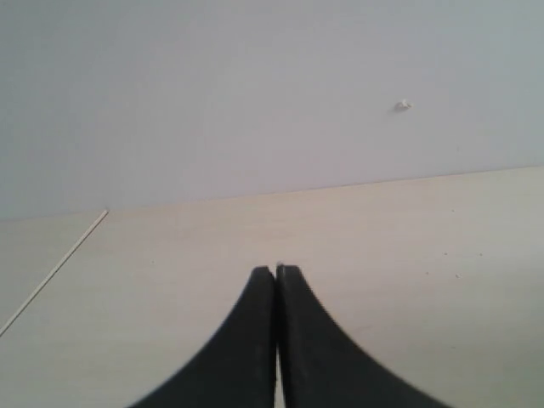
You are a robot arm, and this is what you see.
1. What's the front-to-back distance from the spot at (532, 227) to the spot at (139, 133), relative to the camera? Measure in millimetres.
My estimate is 149 millimeters.
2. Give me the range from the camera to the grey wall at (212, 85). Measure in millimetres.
Maybe 599 millimeters.
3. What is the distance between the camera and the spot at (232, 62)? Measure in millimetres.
Maybe 581 millimeters.
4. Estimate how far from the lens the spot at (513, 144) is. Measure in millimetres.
Close to 614 millimeters.
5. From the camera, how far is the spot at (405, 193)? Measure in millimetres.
The spot at (405, 193) sits about 622 millimeters away.
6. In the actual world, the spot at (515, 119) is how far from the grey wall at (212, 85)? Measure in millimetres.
Best guess: 431 millimeters.
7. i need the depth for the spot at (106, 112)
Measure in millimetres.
Looks like 630 millimeters.
